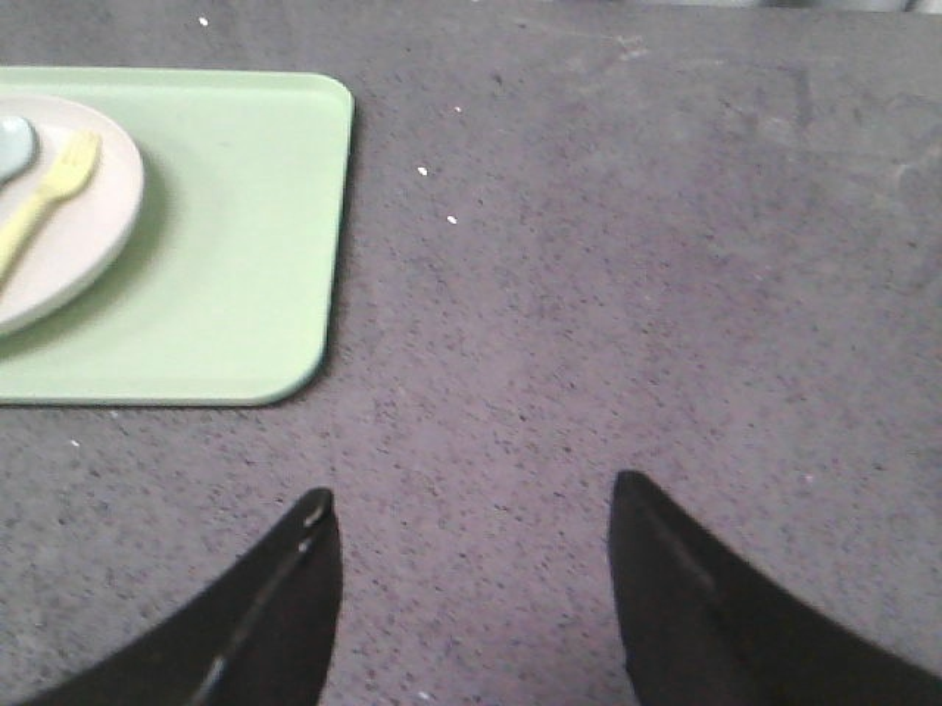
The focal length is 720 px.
In which direction and by how much should the end effector translate sideways to align with the yellow fork?
1. 9.9 inches right
2. 9.9 inches left
=> 2
In which direction and by how much should the end effector translate sideways to align with the plate at pixel <83, 236>?
1. 9.0 inches right
2. 9.0 inches left
=> 2
In which direction and by how much should the end effector translate sideways to align with the green tray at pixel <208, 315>?
1. 5.7 inches left
2. 5.7 inches right
=> 1
How far ahead of your fingertips is the green tray, counting only the way the gripper faces?
1. 5.3 inches
2. 7.6 inches
3. 15.4 inches
4. 10.8 inches
=> 4
Tell me the along-axis distance from the gripper's tips to the plate at pixel <83, 236>.
1. 2.9 inches
2. 7.7 inches
3. 4.7 inches
4. 12.6 inches
=> 4
